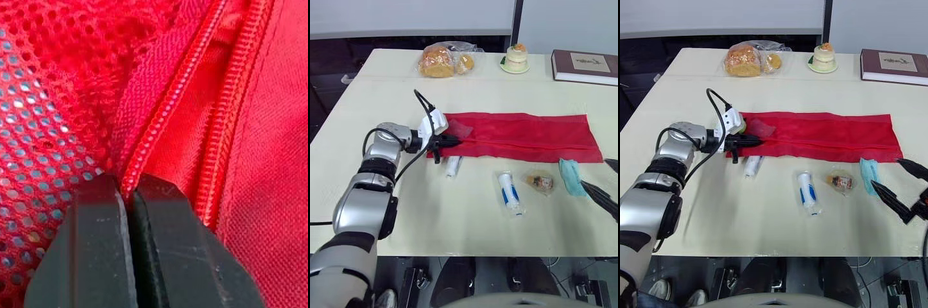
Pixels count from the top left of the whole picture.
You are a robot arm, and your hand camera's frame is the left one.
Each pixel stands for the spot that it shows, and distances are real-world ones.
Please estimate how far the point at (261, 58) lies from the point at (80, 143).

It comes to 50 mm.

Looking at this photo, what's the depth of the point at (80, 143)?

The point at (80, 143) sits about 100 mm away.

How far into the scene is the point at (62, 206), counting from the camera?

It's roughly 93 mm from the lens.

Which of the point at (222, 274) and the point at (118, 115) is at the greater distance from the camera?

The farther one is the point at (118, 115).

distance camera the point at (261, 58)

Somewhere near 114 mm.

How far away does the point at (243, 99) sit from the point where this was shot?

108 mm, roughly.

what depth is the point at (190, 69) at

Close to 102 mm.

